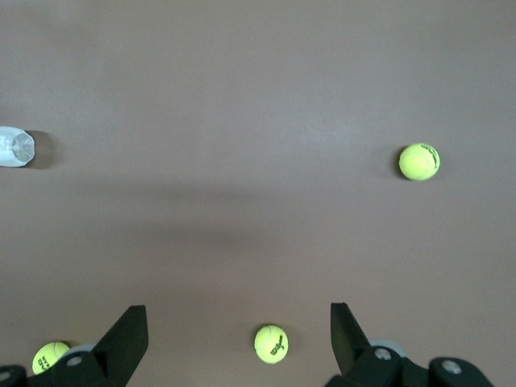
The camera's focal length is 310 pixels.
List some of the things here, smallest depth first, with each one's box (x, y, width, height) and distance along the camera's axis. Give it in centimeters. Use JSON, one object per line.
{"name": "yellow tennis ball", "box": [399, 144, 41, 37], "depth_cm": 54.6}
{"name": "clear plastic bottle", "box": [0, 127, 35, 40], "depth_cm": 57.9}
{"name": "yellow tennis ball", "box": [254, 325, 35, 39], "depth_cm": 60.4}

